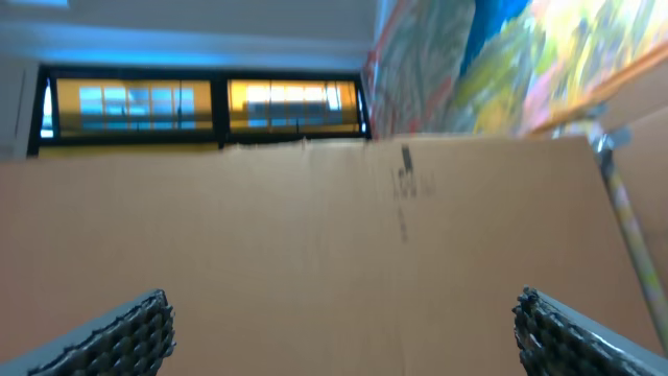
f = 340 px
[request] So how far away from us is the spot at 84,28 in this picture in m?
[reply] ~2.63 m.
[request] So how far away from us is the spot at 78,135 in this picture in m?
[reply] ~2.78 m.
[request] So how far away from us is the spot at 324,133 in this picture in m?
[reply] ~3.35 m.
